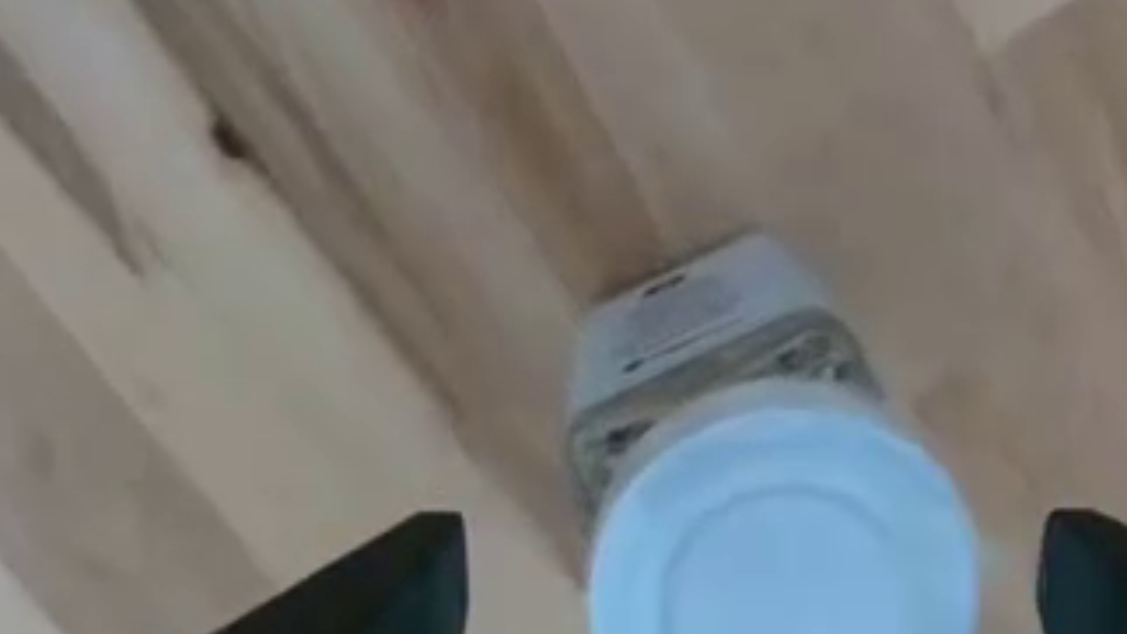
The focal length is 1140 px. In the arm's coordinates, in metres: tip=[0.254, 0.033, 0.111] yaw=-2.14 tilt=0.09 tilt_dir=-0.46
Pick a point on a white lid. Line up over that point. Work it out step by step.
White lid: pixel (775, 572)
Where the gripper would land: (764, 486)
Gap right in the image ~ 0.001 m
Gap up in the image ~ -0.011 m
Image right, in the arm's axes = (cos(yaw), sin(yaw)) = (cos(-2.14), sin(-2.14)) = (-0.539, -0.842)
Image up, in the arm's axes = (-sin(yaw), cos(yaw)) = (0.842, -0.539)
Move = gap right * image right + gap up * image up = 0.001 * (-0.539, -0.842) + (-0.011) * (0.842, -0.539) = (-0.010, 0.005) m
New position = tip + move = (0.254, 0.033) + (-0.010, 0.005) = (0.244, 0.038) m
Length of the move = sqrt((-0.010)**2 + 0.005**2) = 0.011 m
Already lined up (within 0.02 m)? 0.011 < 0.02, so yes
